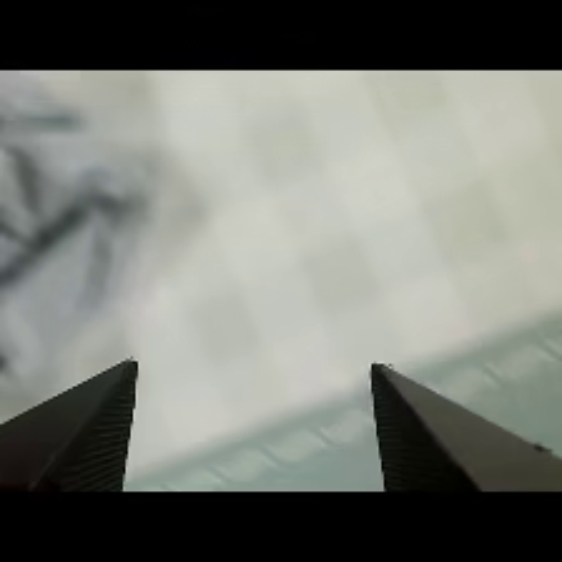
Q: Let me check the distance from the surface at column 71, row 314 to the surface at column 312, row 294. Tell me briefly.
A: Somewhere around 15.4 centimetres.
Q: Kindly provide the distance between the surface at column 164, row 385 and the surface at column 357, row 440. Tell me briefly.
A: The distance is about 12.4 centimetres.
Q: I need the actual distance from the surface at column 470, row 272 to the surface at column 252, row 327, not the on-screen one. Tell me briefly.
A: 13.1 centimetres
Q: depth of the surface at column 387, row 156
Tell me briefly.
A: Looks like 34.8 centimetres.
Q: What depth does the camera see the surface at column 71, row 314 at? Tell me briefly.
A: The depth is 38.5 centimetres.
Q: What's the camera's distance to the surface at column 252, row 327? Tell me briefly.
A: Somewhere near 36.9 centimetres.
Q: What's the camera's distance to the surface at column 357, row 440? Tell me briefly.
A: That's 35.5 centimetres.
Q: Distance of the surface at column 470, row 272 from the lens? Tell me briefly.
A: About 34.1 centimetres from the camera.
